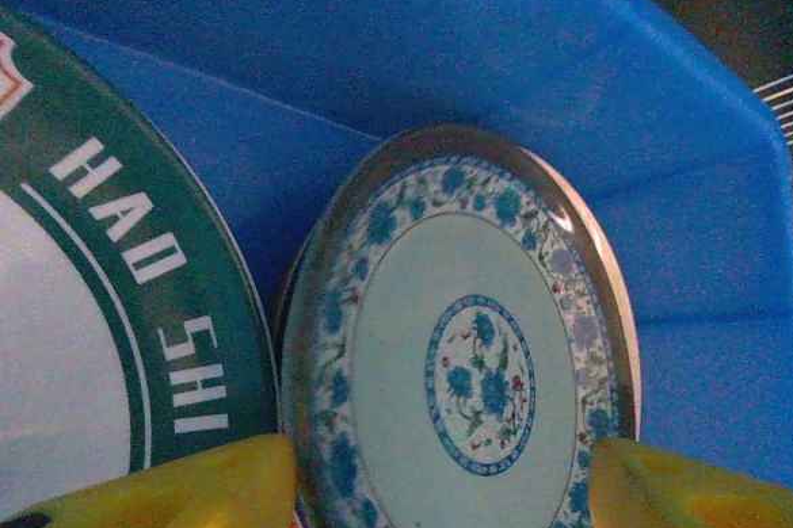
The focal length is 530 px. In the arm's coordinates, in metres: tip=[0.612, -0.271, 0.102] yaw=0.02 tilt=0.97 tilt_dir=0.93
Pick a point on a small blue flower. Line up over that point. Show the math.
Small blue flower: pixel (381, 221)
Going straight down, the gripper lands at: (330, 448)
Offset right in the image ≈ 0.013 m
Offset up in the image ≈ 0.058 m
Image right, in the arm's axes = (cos(yaw), sin(yaw)) = (cos(0.02), sin(0.02)) = (1.000, 0.020)
Image up, in the arm's axes = (-sin(yaw), cos(yaw)) = (-0.020, 1.000)
Move = offset right × image right + offset up × image up = 0.013 × (1.000, 0.020) + 0.058 × (-0.020, 1.000) = (0.012, 0.058) m
New position = tip + move = (0.612, -0.271) + (0.012, 0.058) = (0.624, -0.213) m
Distance to move = √(0.012² + 0.058²) = 0.059 m
Lined up already (within 0.02 m)? 0.059 ≥ 0.02, so no
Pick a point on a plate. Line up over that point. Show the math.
Plate: pixel (458, 349)
Going straight down, the gripper lands at: (330, 448)
Offset right in the image ≈ 0.048 m
Offset up in the image ≈ 0.026 m
Image right, in the arm's axes = (cos(yaw), sin(yaw)) = (cos(0.02), sin(0.02)) = (1.000, 0.020)
Image up, in the arm's axes = (-sin(yaw), cos(yaw)) = (-0.020, 1.000)
Move = offset right × image right + offset up × image up = 0.048 × (1.000, 0.020) + 0.026 × (-0.020, 1.000) = (0.047, 0.027) m
New position = tip + move = (0.612, -0.271) + (0.047, 0.027) = (0.659, -0.244) m
Distance to move = √(0.047² + 0.027²) = 0.054 m
Lined up already (within 0.02 m)? 0.054 ≥ 0.02, so no
